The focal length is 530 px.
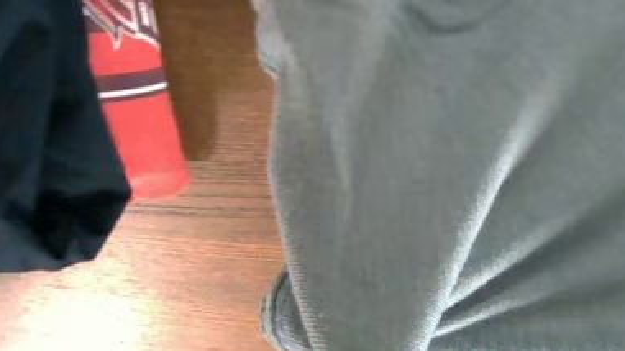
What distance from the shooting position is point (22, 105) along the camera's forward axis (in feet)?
0.667

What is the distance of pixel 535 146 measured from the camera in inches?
8.62

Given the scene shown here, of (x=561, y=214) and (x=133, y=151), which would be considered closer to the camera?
(x=561, y=214)

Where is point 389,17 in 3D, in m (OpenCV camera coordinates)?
(0.031, -0.062, 0.208)

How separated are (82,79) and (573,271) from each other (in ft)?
0.719

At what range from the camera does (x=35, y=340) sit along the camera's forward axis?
13.53 inches

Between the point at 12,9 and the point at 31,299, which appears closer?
the point at 12,9

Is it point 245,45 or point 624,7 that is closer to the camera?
point 624,7

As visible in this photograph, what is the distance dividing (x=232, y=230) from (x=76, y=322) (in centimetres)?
12.2

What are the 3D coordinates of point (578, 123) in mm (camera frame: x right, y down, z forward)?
(115, -22, 220)

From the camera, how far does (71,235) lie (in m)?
0.214

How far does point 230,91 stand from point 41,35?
3.47 inches

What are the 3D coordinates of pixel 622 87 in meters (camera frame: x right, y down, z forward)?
(0.134, -0.038, 0.219)

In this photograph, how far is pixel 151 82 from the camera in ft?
0.807

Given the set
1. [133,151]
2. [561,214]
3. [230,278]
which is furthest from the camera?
[230,278]

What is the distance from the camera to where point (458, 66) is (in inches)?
8.35

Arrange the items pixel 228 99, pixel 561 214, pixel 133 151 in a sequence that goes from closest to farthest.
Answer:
pixel 561 214
pixel 133 151
pixel 228 99

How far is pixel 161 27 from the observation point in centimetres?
26.2

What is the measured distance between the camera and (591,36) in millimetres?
216

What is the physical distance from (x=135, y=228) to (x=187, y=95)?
0.084 m

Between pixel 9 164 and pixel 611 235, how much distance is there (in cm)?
24.5

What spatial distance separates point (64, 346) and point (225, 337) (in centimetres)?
10.4

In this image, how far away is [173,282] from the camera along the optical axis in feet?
1.032
